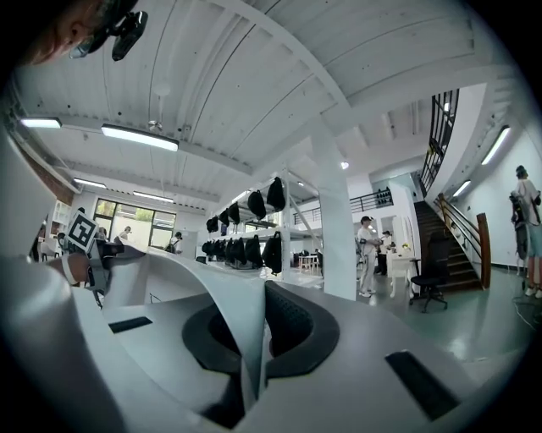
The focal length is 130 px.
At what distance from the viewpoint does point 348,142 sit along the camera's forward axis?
4172mm

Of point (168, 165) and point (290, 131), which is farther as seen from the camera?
point (168, 165)

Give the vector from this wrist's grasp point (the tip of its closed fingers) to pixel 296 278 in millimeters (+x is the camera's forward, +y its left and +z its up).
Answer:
(1031, -278, -524)

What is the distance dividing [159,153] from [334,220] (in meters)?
2.997

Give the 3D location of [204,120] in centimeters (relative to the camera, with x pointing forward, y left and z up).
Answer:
(136.7, 85.1, 130.8)

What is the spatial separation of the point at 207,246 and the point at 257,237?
1.376 metres

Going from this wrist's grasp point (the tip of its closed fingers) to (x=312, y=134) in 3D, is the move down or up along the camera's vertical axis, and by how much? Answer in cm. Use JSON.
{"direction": "up", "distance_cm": 107.1}

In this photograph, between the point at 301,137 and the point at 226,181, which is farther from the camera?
the point at 226,181

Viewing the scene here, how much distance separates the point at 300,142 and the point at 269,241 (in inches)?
54.14

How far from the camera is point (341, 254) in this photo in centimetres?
94.3

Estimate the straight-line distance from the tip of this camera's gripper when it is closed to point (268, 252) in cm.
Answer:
70.7

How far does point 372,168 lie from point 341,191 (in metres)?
6.732

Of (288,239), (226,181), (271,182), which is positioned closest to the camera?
(288,239)

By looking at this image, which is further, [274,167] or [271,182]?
[274,167]

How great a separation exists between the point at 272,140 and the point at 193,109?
3.866ft

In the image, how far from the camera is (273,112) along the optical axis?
4.317 ft

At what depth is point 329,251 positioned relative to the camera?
1013mm

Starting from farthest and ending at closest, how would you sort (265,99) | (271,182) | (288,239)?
(265,99) > (271,182) > (288,239)

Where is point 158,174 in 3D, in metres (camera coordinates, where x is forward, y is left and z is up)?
(2.457, 2.640, 1.052)

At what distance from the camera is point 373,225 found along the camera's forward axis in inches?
198.01

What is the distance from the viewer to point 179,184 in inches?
118.16

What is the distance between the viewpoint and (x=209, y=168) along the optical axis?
8.060 feet

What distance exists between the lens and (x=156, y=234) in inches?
152.20

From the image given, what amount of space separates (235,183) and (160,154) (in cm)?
170.2

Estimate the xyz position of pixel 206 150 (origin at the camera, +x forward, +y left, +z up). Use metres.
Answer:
(1.868, 1.030, 1.133)

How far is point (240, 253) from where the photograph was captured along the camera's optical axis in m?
1.142

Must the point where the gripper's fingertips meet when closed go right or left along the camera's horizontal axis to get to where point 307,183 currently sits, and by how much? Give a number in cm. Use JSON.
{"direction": "right", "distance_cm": 37.5}
